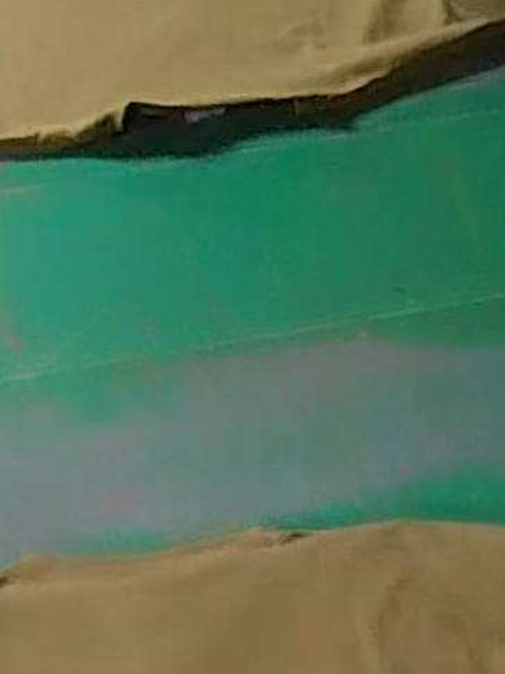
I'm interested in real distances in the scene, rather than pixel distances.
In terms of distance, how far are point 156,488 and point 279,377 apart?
0.110m

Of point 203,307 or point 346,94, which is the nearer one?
point 203,307

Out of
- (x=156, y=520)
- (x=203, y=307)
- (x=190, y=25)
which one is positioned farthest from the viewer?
(x=190, y=25)

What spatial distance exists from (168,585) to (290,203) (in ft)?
1.066

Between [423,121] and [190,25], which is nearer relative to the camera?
[423,121]

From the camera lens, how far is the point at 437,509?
2.021 feet

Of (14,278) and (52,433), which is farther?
(14,278)

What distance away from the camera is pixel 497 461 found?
0.624m

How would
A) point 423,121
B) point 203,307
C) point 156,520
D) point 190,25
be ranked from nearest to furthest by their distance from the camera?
1. point 156,520
2. point 203,307
3. point 423,121
4. point 190,25

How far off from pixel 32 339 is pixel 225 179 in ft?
0.645

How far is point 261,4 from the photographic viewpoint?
3.029ft

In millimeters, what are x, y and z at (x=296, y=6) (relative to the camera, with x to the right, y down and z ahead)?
(36, -278, 916)

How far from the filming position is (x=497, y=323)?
2.241 feet

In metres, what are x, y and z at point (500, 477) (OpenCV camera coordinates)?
(0.152, 0.087, 0.618)

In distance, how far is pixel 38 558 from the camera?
57.8cm

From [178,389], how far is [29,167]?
0.236m

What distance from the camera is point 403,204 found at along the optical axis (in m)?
0.756

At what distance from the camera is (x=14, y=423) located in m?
0.648

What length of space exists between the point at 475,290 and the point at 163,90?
1.046 ft

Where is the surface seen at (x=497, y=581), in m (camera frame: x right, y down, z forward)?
(0.136, 0.135, 0.548)

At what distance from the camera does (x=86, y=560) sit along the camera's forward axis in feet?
1.888

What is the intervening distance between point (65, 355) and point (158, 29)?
36.8 cm

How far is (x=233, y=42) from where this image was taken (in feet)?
2.918
